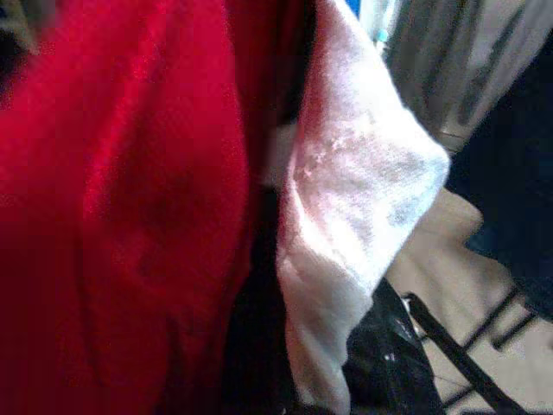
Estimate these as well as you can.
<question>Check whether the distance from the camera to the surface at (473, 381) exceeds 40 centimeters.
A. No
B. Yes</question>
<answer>B.</answer>
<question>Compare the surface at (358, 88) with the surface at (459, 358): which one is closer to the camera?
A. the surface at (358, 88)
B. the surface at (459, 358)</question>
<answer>A.</answer>
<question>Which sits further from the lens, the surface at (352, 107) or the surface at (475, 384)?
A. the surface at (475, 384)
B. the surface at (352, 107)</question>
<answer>A.</answer>
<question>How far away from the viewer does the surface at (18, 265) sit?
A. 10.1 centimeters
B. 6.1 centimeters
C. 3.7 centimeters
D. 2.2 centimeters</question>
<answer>B.</answer>
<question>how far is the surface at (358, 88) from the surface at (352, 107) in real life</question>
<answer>0.3 centimeters</answer>
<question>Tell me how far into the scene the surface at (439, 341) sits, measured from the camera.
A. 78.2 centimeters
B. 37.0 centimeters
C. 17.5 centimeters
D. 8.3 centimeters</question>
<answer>A.</answer>
